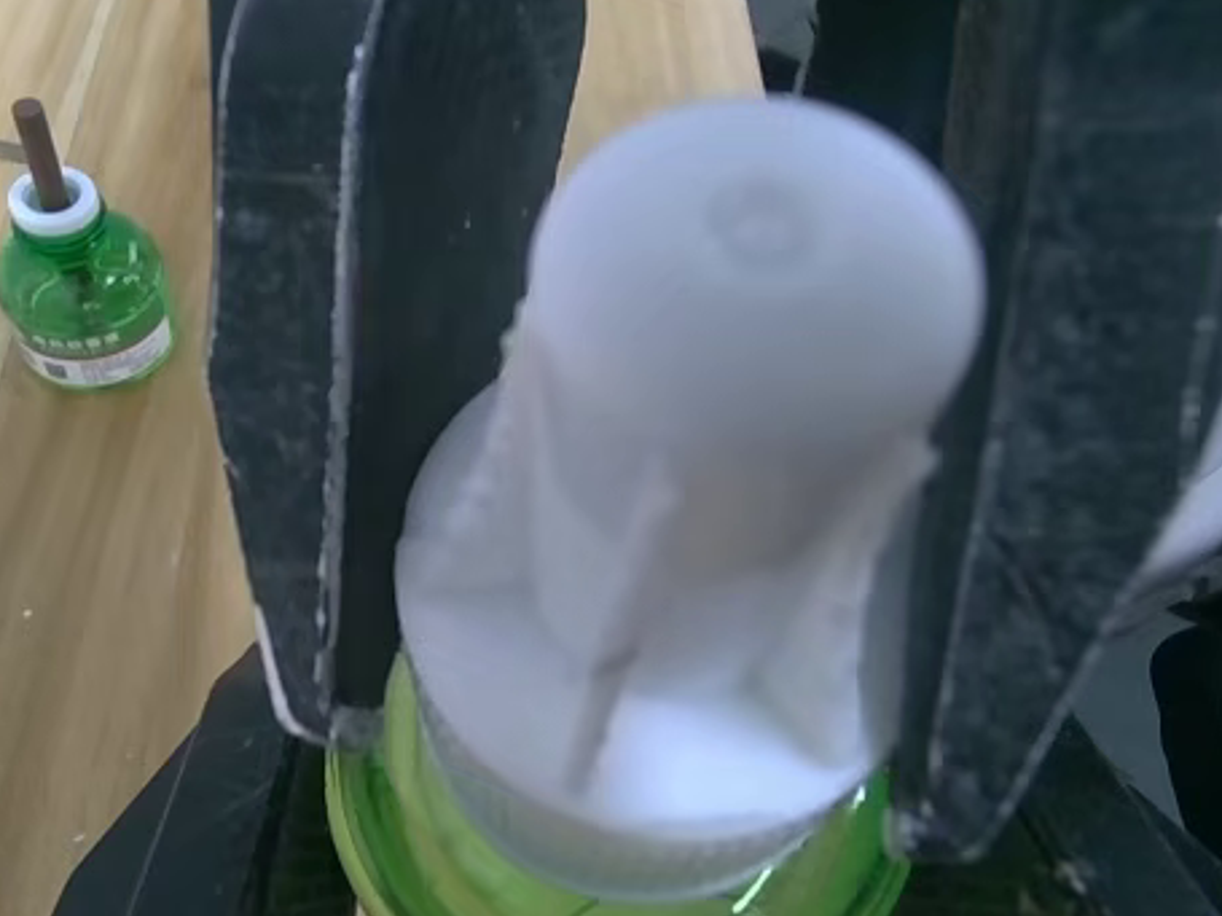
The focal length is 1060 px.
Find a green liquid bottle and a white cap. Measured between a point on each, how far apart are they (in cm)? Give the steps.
Green liquid bottle: at (79, 280), depth ≈ 26.8 cm
White cap: at (713, 686), depth ≈ 5.5 cm
Gap in the image plane ≈ 14.2 cm
Depth gap = 26.8 − 5.5 = 21.3 cm
Total distance = √(gap in the image plane² + depth gap²) = √(14.2² + 21.3²) = 25.6 cm
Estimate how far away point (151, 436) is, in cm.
28.6
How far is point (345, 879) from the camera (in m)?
0.072
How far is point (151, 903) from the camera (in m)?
0.060
